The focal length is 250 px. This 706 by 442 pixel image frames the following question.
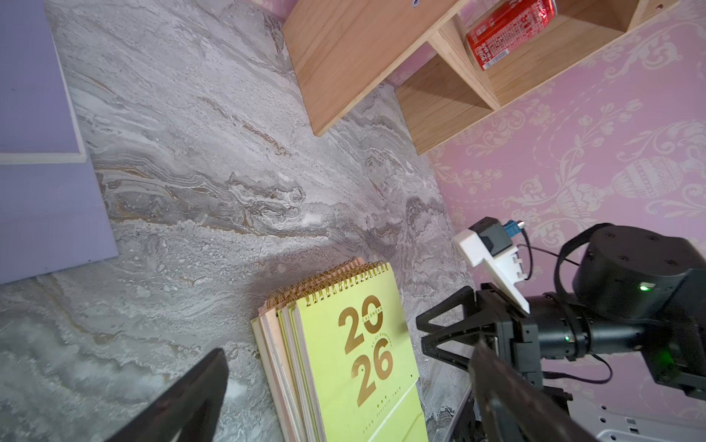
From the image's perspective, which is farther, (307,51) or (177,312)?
(307,51)

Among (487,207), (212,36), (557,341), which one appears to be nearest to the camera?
(557,341)

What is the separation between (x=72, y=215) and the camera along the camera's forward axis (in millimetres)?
178

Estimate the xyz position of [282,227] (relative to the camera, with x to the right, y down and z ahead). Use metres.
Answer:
(-0.083, 0.012, 0.307)

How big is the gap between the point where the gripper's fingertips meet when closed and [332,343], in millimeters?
141

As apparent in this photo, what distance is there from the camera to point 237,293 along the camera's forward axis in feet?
0.803

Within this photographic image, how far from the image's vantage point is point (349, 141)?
0.473 m

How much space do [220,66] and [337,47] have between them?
0.530 ft

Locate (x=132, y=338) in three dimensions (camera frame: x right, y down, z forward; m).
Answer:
(-0.161, 0.084, 0.183)

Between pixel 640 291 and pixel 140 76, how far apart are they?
476 millimetres

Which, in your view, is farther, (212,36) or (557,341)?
(212,36)

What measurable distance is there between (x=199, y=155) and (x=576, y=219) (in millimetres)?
792

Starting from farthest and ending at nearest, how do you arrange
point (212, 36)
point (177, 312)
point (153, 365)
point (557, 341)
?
point (212, 36)
point (557, 341)
point (177, 312)
point (153, 365)

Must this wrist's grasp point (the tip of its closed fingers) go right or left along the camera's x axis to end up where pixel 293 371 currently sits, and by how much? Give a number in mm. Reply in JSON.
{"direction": "left", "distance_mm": 49}

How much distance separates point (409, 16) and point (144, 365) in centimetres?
40.0

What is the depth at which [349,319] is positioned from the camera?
24.6cm

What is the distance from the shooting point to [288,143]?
1.180ft

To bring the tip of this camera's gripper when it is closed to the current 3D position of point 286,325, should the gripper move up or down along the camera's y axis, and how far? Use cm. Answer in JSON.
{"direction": "down", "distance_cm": 3.8}

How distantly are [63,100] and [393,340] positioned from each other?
358 millimetres

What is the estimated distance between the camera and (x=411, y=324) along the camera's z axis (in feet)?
1.401

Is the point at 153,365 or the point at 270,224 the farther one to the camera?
the point at 270,224

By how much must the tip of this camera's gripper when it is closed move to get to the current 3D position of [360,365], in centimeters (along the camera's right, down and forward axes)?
(1.0, 8.6, 14.7)

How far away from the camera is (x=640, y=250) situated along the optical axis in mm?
207

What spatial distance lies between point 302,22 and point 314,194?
10.51 inches

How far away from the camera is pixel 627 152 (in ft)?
1.767

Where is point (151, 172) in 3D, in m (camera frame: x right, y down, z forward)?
(-0.182, -0.038, 0.226)

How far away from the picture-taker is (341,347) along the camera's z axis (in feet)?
0.755
